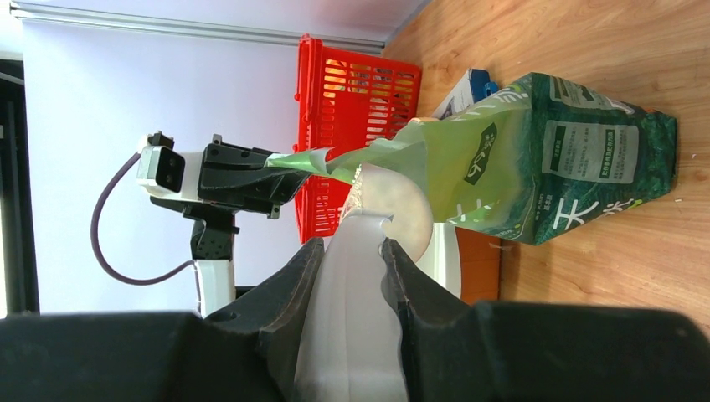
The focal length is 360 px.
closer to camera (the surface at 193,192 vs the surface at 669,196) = the surface at 669,196
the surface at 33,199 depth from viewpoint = 939 mm
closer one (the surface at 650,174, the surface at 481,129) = the surface at 481,129
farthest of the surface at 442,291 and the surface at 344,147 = the surface at 344,147
